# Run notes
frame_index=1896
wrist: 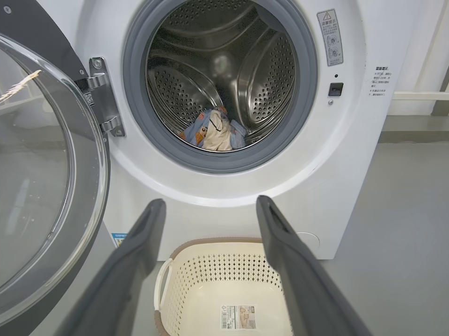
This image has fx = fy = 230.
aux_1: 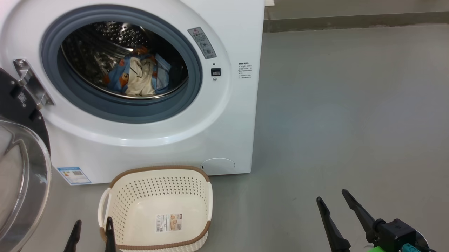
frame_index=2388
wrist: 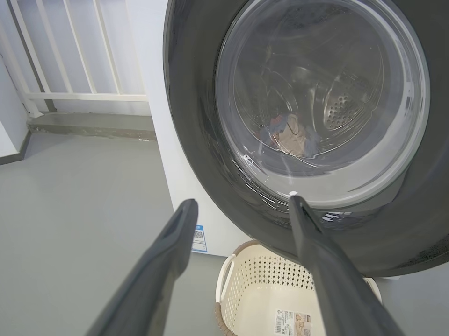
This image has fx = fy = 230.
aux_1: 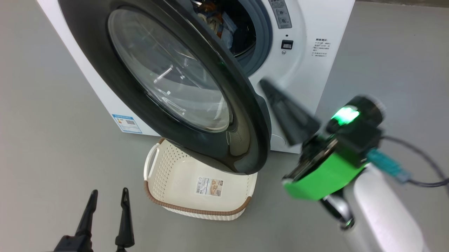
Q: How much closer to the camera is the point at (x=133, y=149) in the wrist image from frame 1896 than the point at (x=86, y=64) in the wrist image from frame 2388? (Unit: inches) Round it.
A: 34
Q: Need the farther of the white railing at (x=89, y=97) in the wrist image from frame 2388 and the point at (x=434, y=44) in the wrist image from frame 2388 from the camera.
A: white railing at (x=89, y=97) in the wrist image from frame 2388
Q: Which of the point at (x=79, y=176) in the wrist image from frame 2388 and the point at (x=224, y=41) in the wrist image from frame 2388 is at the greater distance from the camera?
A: point at (x=79, y=176) in the wrist image from frame 2388
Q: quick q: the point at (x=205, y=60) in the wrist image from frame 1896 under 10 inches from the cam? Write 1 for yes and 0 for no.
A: 0
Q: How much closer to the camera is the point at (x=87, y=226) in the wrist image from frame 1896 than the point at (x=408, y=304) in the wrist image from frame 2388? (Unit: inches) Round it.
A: 9
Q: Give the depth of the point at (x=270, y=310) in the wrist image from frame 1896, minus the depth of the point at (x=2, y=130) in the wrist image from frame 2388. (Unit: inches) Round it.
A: -29
